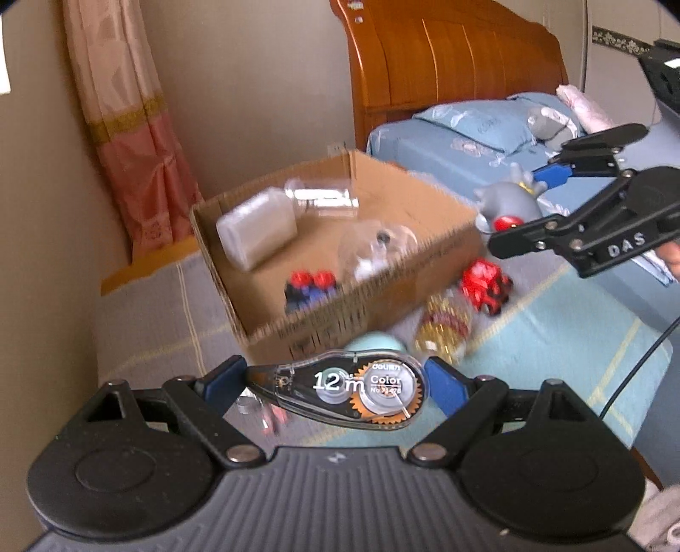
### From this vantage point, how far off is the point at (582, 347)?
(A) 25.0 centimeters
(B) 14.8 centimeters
(A)

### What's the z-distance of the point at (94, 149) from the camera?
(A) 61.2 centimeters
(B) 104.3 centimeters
(A)

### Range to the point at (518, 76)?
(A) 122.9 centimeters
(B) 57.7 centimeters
(A)

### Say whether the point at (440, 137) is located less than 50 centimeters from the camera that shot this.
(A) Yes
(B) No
(B)

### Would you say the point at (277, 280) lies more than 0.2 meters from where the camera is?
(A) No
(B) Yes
(B)

